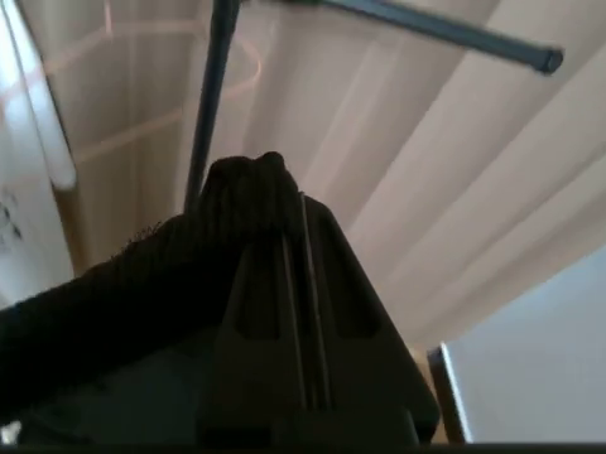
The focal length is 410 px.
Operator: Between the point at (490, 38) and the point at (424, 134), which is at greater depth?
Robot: point at (424, 134)
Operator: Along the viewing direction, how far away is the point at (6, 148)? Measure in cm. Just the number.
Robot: 58.1
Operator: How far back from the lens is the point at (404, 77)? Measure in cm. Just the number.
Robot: 66.4
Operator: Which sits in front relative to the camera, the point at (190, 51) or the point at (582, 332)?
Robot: point at (190, 51)
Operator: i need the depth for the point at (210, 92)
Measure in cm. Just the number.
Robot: 41.0
